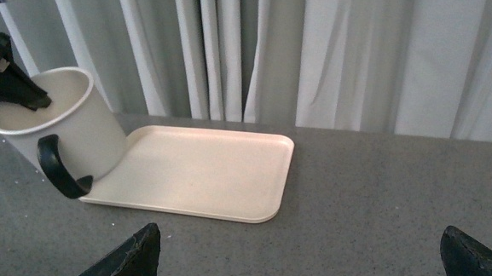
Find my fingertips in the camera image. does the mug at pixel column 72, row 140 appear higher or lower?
higher
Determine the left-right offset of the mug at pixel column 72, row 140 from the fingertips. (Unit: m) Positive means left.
0.263
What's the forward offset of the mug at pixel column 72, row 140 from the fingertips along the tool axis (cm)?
30.5
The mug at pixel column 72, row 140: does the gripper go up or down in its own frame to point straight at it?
down
